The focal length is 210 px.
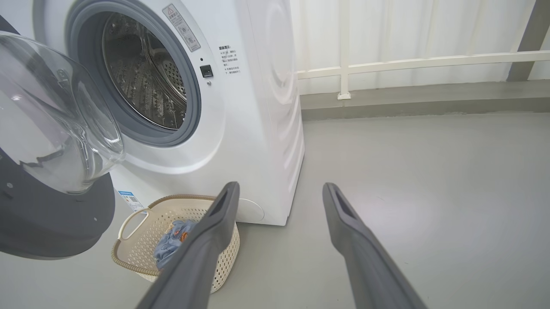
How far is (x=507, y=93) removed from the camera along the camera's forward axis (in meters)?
0.969

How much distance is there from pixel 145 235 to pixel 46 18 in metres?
0.568

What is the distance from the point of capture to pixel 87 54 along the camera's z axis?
1.603 ft

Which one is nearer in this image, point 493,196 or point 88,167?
point 88,167

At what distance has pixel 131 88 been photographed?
63.1 centimetres

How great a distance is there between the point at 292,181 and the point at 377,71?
3.235 feet

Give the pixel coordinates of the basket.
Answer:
(129,258)

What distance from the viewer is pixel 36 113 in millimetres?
295

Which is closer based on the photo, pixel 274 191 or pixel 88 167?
pixel 88 167

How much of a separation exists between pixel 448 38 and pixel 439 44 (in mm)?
41

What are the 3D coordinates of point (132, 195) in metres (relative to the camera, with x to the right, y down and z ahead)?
(-0.497, 0.088, 0.737)

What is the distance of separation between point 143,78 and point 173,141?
0.283 m

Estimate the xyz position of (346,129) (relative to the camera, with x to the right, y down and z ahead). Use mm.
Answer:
(373, -213, 1092)

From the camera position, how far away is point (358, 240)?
7.4 cm

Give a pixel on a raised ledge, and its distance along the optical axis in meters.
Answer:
(408,98), 1.102 meters

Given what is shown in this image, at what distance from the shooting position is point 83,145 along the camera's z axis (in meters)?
0.354

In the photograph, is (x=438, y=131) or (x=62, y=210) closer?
(x=62, y=210)

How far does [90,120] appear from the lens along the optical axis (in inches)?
15.04

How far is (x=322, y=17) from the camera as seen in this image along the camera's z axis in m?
1.060
